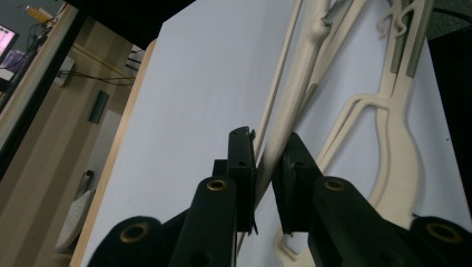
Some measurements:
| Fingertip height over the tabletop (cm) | 11 |
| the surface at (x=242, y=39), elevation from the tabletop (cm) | 0 |
